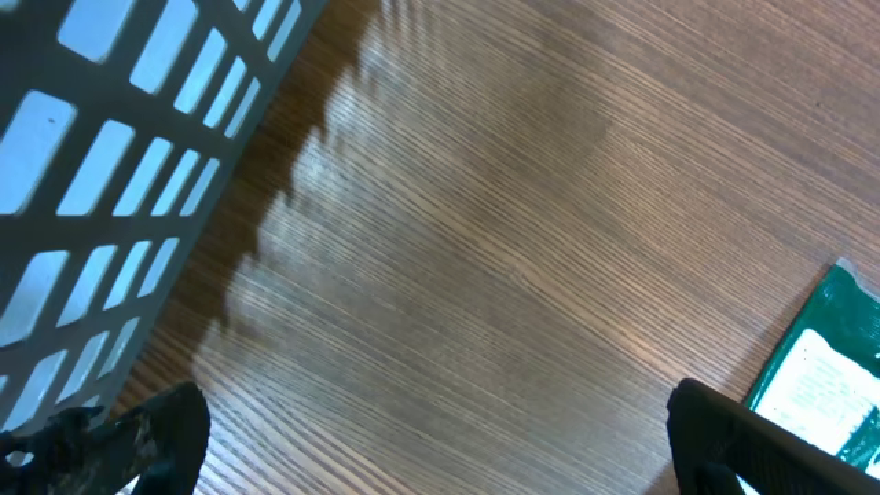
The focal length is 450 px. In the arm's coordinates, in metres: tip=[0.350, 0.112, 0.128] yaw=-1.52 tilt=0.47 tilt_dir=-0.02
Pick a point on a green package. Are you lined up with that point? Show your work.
Green package: at (814, 393)
Where the gripper would land: (431, 315)
Error right in the picture ≈ 0.204 m
Error up in the picture ≈ -0.040 m
Picture right, in the arm's axes = (cos(yaw), sin(yaw)) = (cos(-1.52), sin(-1.52)) = (0.051, -0.999)
Picture up, in the arm's axes = (-sin(yaw), cos(yaw)) = (0.999, 0.051)
Move = error right * picture right + error up * picture up = 0.204 * (0.051, -0.999) + (-0.040) * (0.999, 0.051) = (-0.030, -0.206) m
Goal = tip + move = (0.350, 0.112) + (-0.030, -0.206) = (0.320, -0.094) m
Length of the move = sqrt((-0.030)^2 + (-0.206)^2) = 0.208 m
Lined up (within 0.02 m)? 0.208 >= 0.02, so no
